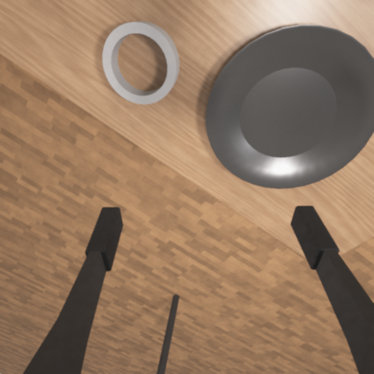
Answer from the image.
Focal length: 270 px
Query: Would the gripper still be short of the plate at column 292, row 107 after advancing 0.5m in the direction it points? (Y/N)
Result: N
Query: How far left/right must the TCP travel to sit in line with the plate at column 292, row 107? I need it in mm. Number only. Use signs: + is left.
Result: -138
